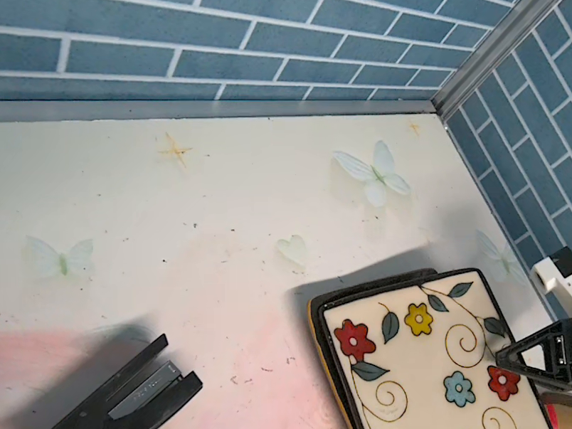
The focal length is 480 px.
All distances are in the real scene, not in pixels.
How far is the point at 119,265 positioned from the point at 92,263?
1.8 centimetres

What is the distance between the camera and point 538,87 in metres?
0.709

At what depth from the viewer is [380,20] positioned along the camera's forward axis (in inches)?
23.56

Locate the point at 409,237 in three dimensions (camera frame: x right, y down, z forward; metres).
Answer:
(0.156, 0.028, 0.588)

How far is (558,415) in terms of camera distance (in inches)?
20.15

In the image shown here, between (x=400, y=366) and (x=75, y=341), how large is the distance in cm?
26.4

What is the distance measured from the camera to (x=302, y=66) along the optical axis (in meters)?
0.612

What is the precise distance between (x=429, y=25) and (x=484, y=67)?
0.178m

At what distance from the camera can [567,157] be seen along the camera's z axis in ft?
2.236

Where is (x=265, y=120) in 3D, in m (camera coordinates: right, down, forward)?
(-0.015, -0.093, 0.573)

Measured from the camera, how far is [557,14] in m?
0.675

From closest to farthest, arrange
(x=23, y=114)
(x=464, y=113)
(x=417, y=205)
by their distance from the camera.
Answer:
(x=23, y=114), (x=417, y=205), (x=464, y=113)

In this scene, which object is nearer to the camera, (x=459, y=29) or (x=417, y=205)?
(x=417, y=205)

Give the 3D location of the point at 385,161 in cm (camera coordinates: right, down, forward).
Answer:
(13.5, -6.4, 63.8)

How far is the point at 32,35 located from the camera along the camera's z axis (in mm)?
444

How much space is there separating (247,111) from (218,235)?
6.26 inches

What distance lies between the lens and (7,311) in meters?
0.372

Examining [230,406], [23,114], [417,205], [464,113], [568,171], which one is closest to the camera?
[230,406]

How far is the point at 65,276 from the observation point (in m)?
0.399

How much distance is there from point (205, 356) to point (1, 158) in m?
0.196

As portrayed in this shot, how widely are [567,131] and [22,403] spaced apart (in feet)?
2.358

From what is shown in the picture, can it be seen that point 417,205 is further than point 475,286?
Yes
